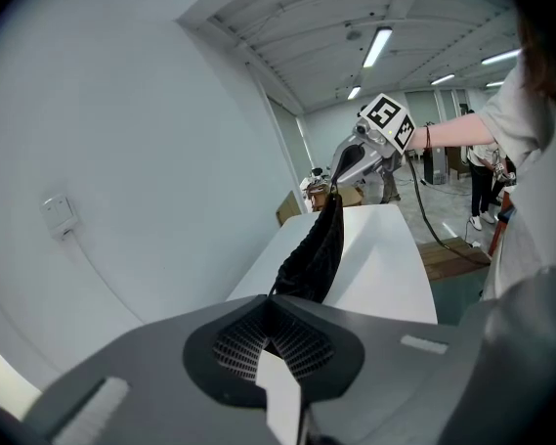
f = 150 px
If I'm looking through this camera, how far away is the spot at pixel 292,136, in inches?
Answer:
131.1 in
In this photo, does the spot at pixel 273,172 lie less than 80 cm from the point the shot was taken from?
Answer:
no
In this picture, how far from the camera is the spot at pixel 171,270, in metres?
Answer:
0.425 m
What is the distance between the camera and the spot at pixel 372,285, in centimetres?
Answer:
34.9 cm
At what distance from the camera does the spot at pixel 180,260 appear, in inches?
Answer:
18.2 in
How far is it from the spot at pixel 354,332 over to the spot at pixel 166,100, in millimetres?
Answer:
882 mm
